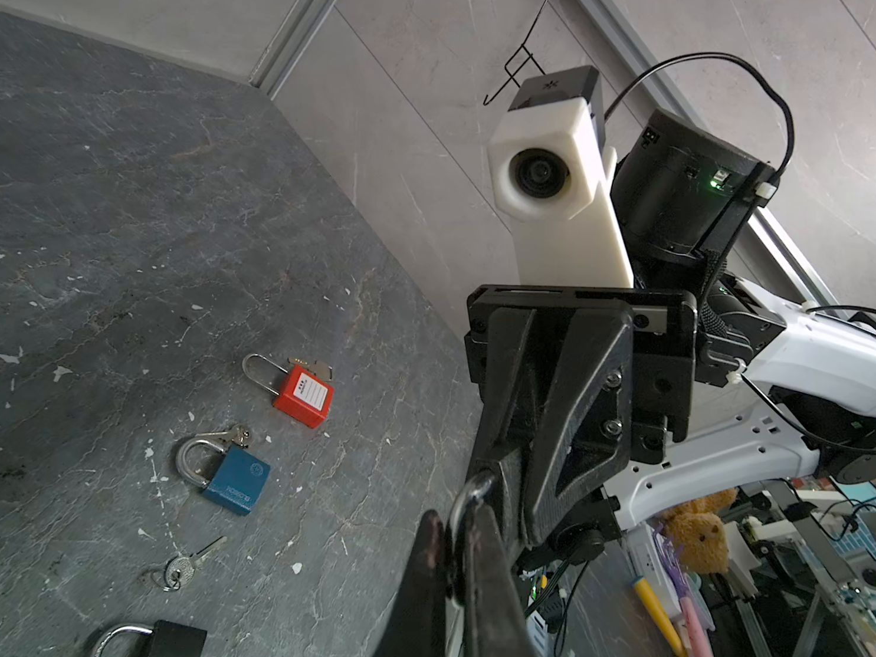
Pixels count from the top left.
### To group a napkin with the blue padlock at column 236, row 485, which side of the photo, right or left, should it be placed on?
left

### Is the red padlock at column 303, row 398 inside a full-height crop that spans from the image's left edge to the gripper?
yes

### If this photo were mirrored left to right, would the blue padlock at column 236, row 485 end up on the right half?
yes

